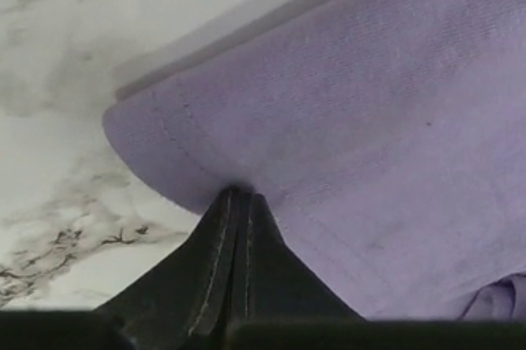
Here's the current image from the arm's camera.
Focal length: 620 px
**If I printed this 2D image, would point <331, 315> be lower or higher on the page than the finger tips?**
Lower.

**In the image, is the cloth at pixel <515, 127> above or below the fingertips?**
Above.

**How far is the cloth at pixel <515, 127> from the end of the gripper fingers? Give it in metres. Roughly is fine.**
Roughly 0.07 metres.

